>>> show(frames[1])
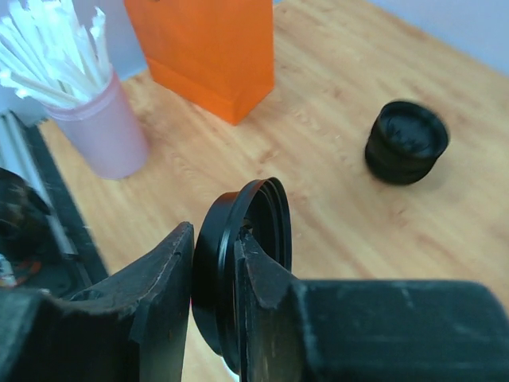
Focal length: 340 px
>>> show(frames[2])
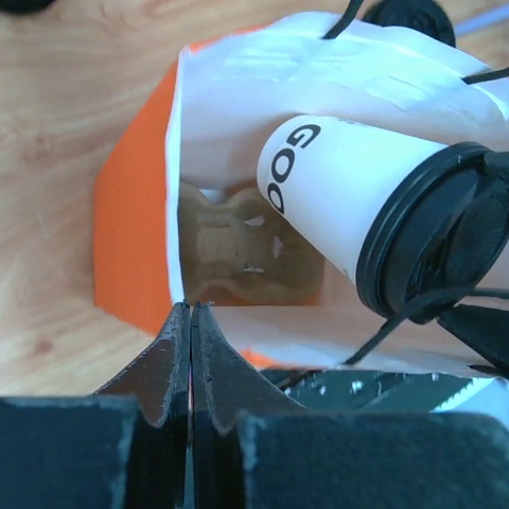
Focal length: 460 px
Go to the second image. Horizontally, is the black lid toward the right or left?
right
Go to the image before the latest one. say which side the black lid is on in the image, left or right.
right
